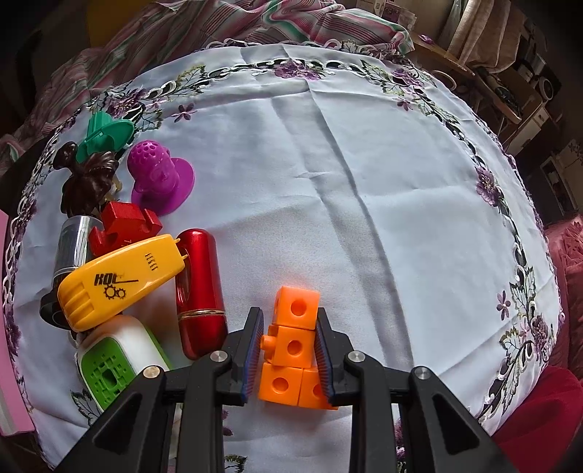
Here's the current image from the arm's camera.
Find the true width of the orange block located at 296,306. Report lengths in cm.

2.1 cm

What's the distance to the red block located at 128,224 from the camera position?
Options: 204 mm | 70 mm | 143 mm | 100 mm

100 mm

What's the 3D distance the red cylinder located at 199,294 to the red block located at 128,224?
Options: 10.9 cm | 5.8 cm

5.8 cm

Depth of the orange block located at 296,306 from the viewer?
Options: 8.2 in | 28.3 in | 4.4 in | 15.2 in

4.4 in

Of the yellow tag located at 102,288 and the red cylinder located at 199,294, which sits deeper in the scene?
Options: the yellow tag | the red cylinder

the red cylinder

